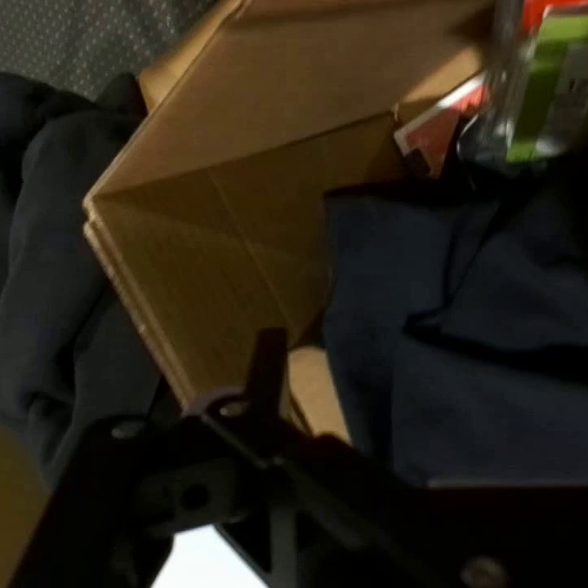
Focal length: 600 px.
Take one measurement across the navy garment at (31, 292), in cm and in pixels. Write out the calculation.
Physical size: about 31.9 cm
Endpoints: (19, 77), (41, 469)
Size in pixels = sqrt((41 - 19)^2 + (469 - 77)^2) = 393 px
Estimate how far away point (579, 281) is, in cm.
25.1
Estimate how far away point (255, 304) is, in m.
0.29
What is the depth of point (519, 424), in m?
0.27
